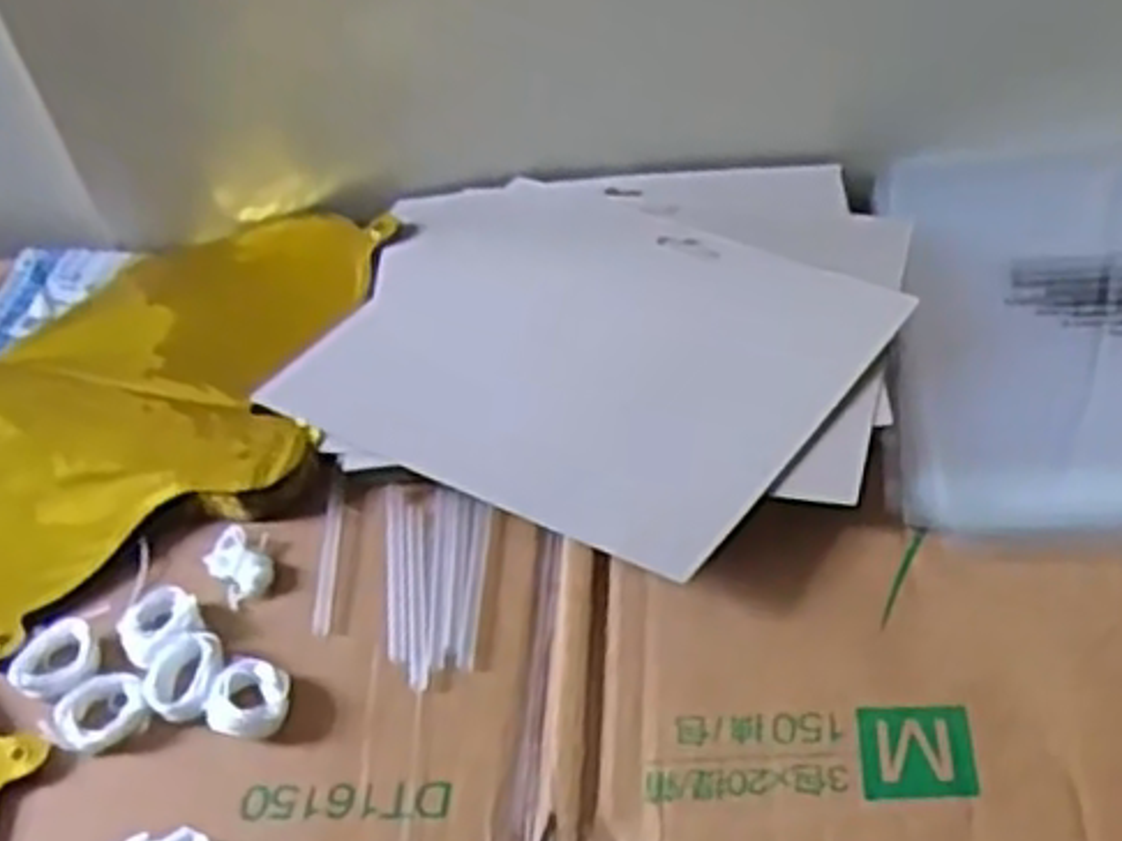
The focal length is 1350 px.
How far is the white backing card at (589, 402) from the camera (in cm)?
51.0
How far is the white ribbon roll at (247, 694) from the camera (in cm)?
42.2
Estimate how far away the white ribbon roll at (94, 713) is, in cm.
43.4
